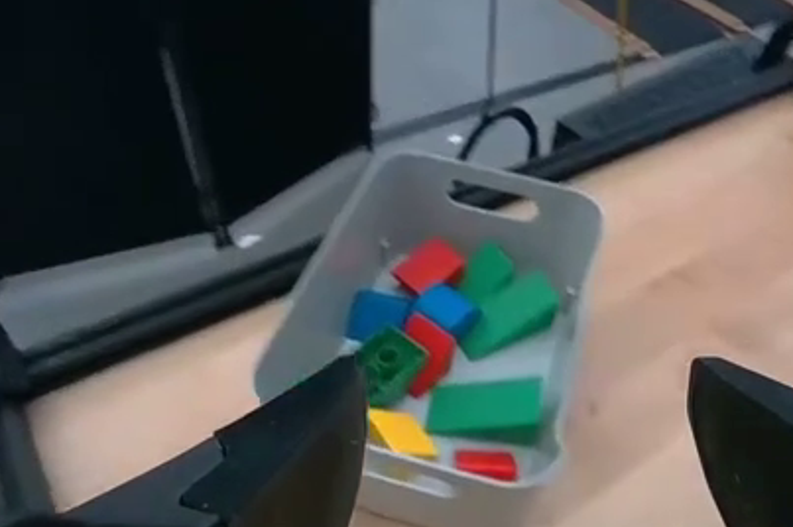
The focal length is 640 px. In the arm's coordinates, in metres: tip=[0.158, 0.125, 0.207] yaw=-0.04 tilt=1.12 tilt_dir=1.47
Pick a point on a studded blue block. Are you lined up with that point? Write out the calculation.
Studded blue block: pixel (378, 309)
Where the gripper would land if lowered straight down: below the picture
Error right in the picture ≈ -0.043 m
Error up in the picture ≈ 0.194 m
Picture right, in the arm's axes = (cos(yaw), sin(yaw)) = (cos(-0.04), sin(-0.04)) = (0.999, -0.040)
Picture up, in the arm's axes = (-sin(yaw), cos(yaw)) = (0.040, 0.999)
Move = error right × picture right + error up × picture up = -0.043 × (0.999, -0.040) + 0.194 × (0.040, 0.999) = (-0.035, 0.196) m
New position = tip + move = (0.158, 0.125) + (-0.035, 0.196) = (0.123, 0.321) m
Length of the move = √((-0.035)² + 0.196²) = 0.199 m
Lined up (within 0.02 m)? 0.199 ≥ 0.02, so no
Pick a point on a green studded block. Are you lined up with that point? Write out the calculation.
Green studded block: pixel (392, 358)
Where the gripper would land if lowered straight down: below the picture
Error right in the picture ≈ -0.031 m
Error up in the picture ≈ 0.158 m
Picture right, in the arm's axes = (cos(yaw), sin(yaw)) = (cos(-0.04), sin(-0.04)) = (0.999, -0.040)
Picture up, in the arm's axes = (-sin(yaw), cos(yaw)) = (0.040, 0.999)
Move = error right × picture right + error up × picture up = -0.031 × (0.999, -0.040) + 0.158 × (0.040, 0.999) = (-0.025, 0.159) m
New position = tip + move = (0.158, 0.125) + (-0.025, 0.159) = (0.133, 0.284) m
Length of the move = √((-0.025)² + 0.159²) = 0.161 m
Lined up (within 0.02 m)? 0.161 ≥ 0.02, so no
